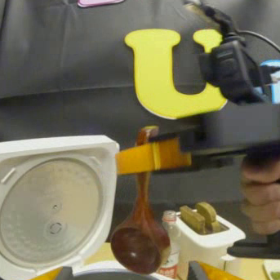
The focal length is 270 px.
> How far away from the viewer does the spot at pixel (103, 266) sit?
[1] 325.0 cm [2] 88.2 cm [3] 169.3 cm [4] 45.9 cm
[4] 45.9 cm
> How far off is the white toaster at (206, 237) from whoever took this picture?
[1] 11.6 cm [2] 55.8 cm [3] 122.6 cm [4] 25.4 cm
[2] 55.8 cm
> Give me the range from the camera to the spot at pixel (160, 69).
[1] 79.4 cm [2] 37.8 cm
[1] 79.4 cm
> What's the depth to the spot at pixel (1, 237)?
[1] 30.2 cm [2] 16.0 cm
[1] 30.2 cm
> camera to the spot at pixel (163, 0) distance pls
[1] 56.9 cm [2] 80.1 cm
[2] 80.1 cm
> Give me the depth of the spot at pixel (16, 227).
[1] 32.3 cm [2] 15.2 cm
[1] 32.3 cm
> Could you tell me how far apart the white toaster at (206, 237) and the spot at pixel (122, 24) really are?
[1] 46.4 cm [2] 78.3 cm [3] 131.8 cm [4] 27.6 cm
[2] 78.3 cm
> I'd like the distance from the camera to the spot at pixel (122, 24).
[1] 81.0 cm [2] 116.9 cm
[1] 81.0 cm
